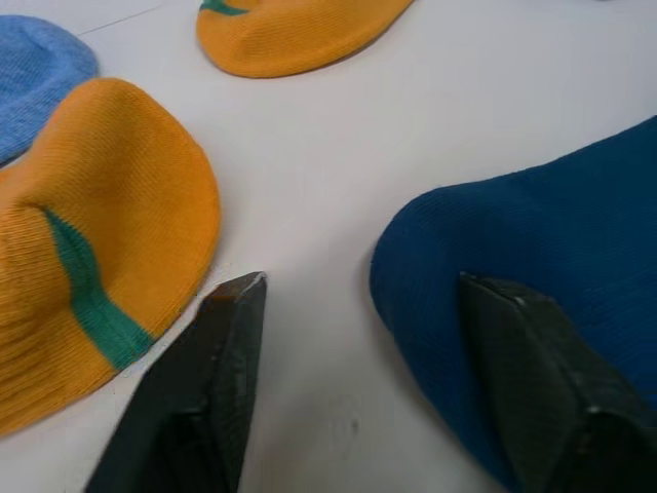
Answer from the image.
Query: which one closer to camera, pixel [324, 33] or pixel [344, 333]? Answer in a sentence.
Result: Of pixel [324, 33] and pixel [344, 333], nearest the camera position is pixel [344, 333].
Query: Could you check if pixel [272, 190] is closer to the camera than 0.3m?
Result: Yes.
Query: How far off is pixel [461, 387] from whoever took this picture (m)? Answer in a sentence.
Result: Pixel [461, 387] is at a depth of 0.079m.
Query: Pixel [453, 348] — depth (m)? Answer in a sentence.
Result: In this image, the depth of pixel [453, 348] is roughly 0.083m.
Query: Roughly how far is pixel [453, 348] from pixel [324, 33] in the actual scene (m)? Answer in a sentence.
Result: Between pixel [453, 348] and pixel [324, 33], the distance is 0.137m.
